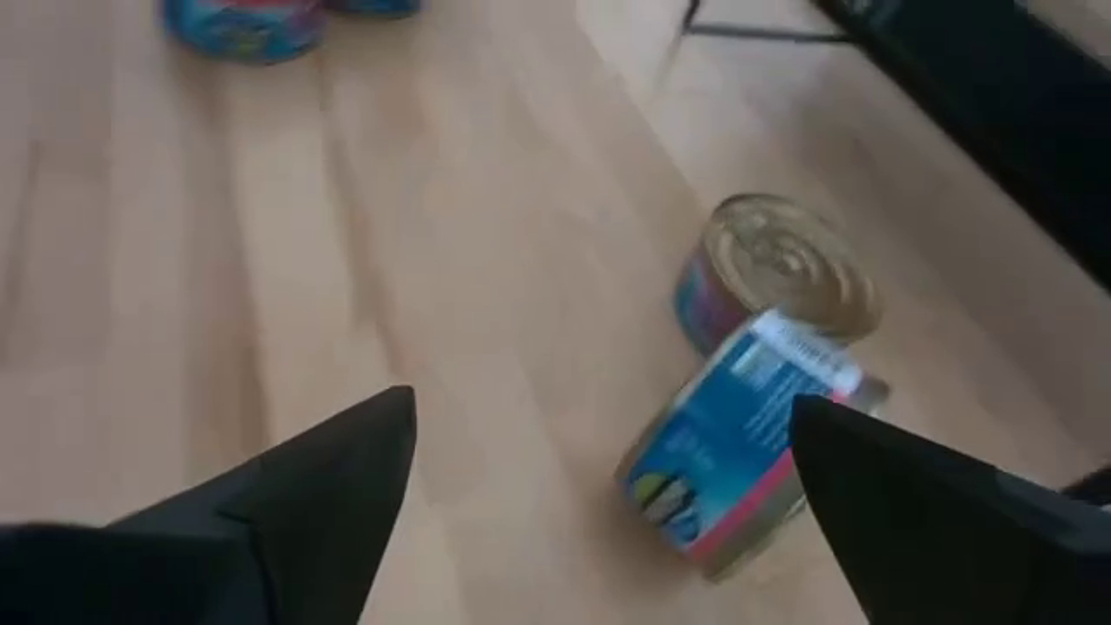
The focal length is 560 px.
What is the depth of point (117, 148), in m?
0.240
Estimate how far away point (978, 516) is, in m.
0.065
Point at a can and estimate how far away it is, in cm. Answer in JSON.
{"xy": [773, 259], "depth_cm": 25.3}
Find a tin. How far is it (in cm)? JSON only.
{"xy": [707, 476], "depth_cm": 15.8}
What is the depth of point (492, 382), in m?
0.224
